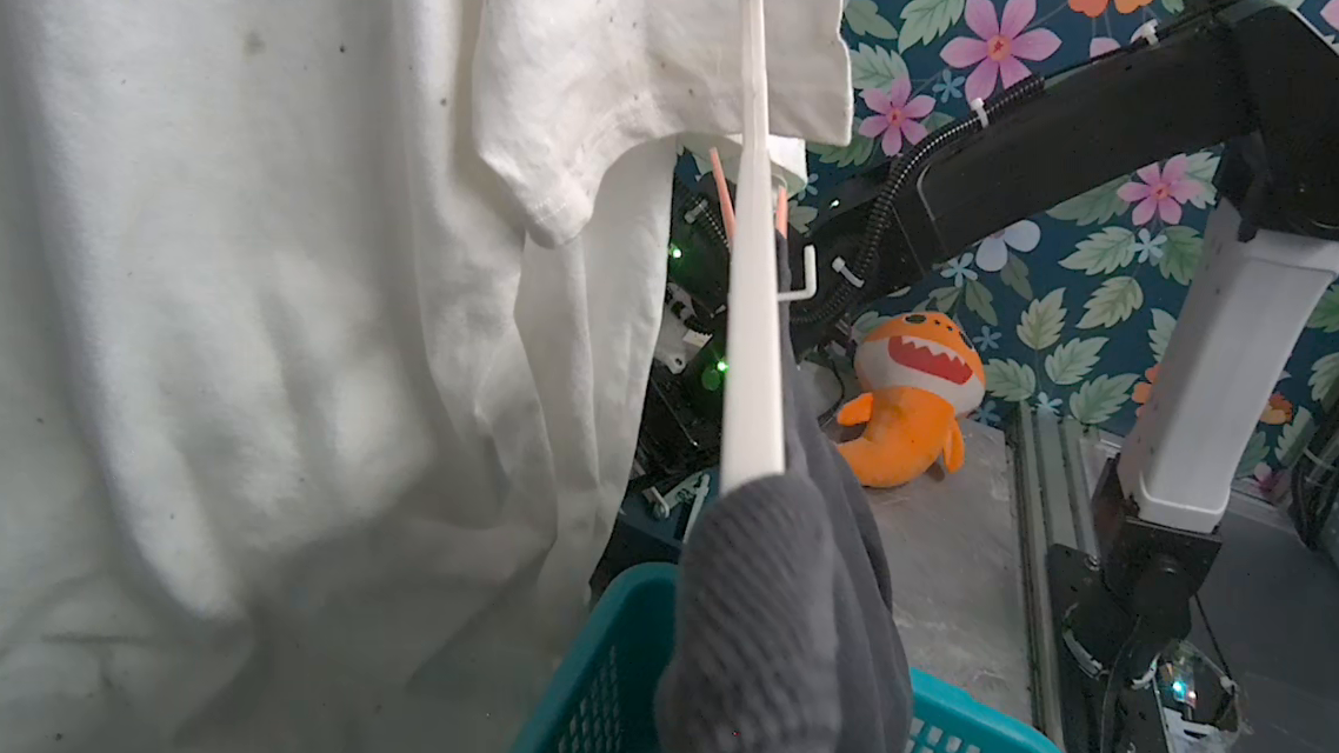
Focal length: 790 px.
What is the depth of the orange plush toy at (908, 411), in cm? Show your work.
Actual span ≈ 17.6 cm
Endpoints: (885, 488), (938, 314)
Span in pixels = √((938 - 885)² + (488 - 314)²) = 182 px
Distance from the camera = focal length × actual span / span in pixels = 790 × 17.6 / 182 = 76.4 cm
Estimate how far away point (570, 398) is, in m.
0.41
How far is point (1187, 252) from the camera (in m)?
0.79
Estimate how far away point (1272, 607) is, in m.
0.72
